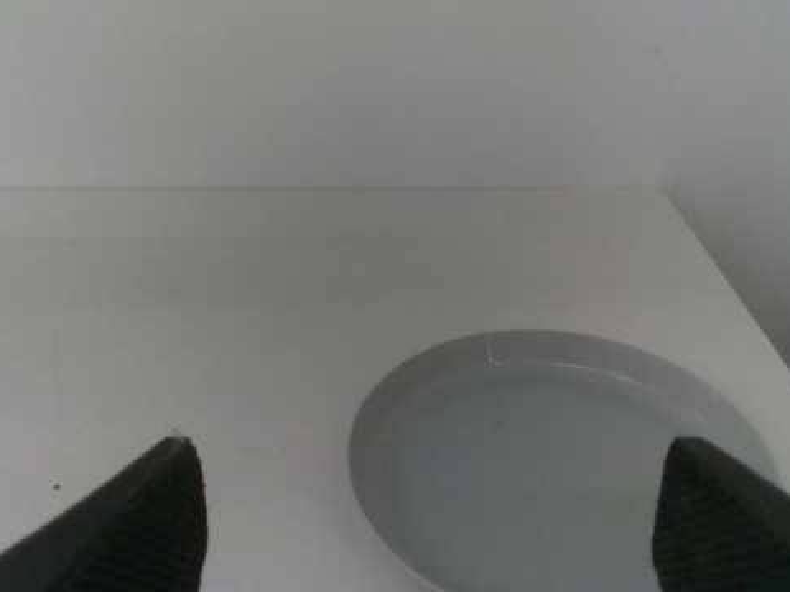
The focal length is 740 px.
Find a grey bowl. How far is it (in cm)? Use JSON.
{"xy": [565, 444], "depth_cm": 35.8}
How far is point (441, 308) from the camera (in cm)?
46.9
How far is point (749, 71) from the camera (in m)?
0.576
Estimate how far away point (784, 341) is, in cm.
69.1
